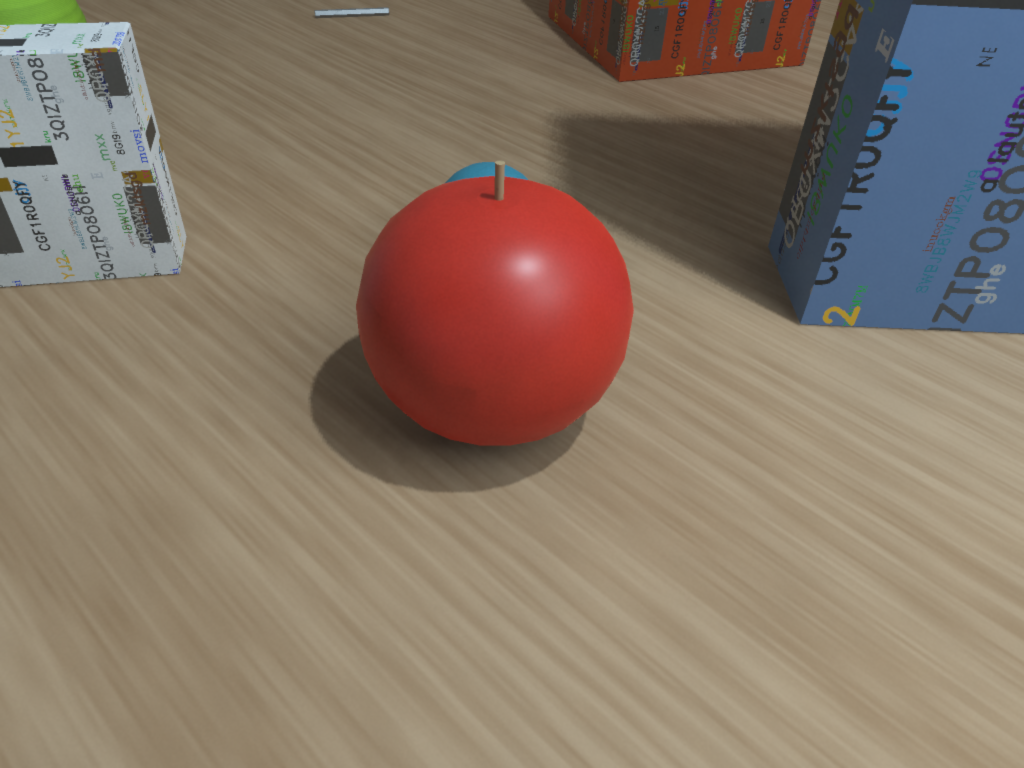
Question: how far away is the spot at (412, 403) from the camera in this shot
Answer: 8.6 in.

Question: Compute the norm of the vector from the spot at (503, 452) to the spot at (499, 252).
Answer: 2.8 in.

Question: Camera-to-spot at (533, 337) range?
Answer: 7.9 in.

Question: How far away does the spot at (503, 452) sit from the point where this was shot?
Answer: 9.7 in.

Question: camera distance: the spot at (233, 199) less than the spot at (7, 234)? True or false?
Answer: False.

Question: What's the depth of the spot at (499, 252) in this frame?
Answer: 7.9 in.

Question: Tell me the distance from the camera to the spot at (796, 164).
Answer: 12.3 in.

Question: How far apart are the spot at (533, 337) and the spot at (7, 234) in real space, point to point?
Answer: 8.2 in.

